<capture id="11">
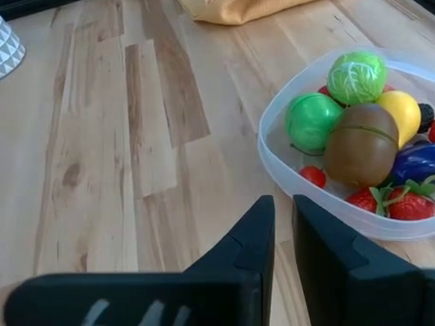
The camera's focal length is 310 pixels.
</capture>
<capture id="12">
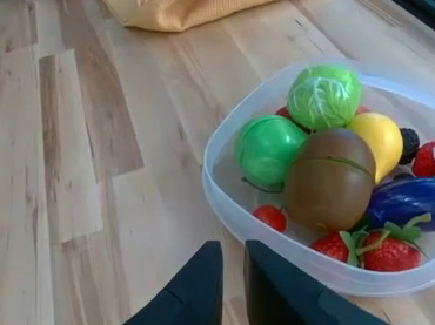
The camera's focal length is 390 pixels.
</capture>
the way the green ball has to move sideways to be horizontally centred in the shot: left.
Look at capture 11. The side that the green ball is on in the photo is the right.
